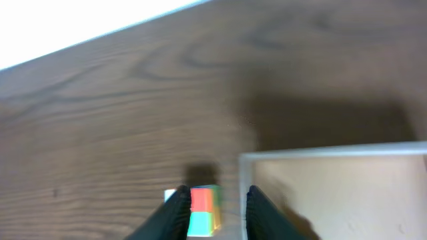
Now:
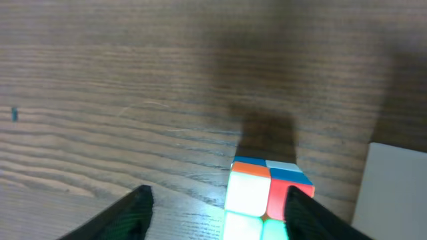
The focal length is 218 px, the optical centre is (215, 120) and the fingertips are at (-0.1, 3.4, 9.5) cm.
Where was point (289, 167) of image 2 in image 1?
[213, 186]
